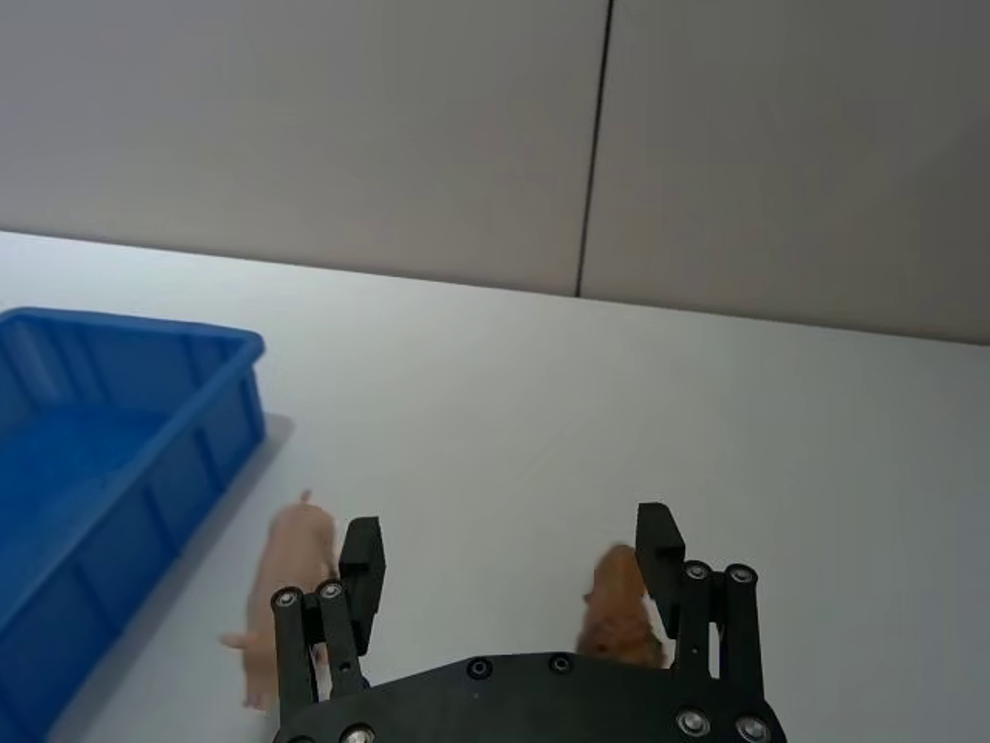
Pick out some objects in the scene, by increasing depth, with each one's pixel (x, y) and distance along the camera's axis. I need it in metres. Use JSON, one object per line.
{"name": "brown toy animal", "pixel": [616, 626], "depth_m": 0.221}
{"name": "brown toy animal", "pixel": [299, 550], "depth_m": 0.271}
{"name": "blue plastic bin", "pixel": [118, 435], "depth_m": 0.399}

